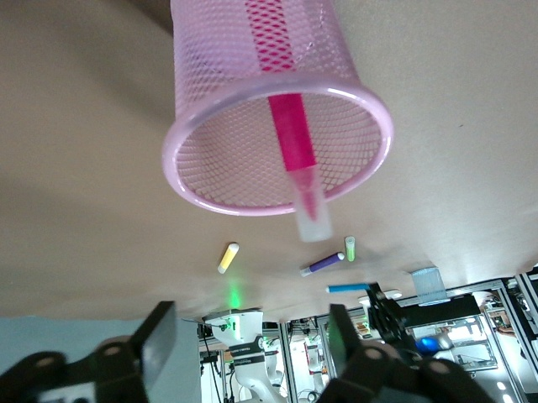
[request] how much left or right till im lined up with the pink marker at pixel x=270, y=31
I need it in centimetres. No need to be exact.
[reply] right: 1
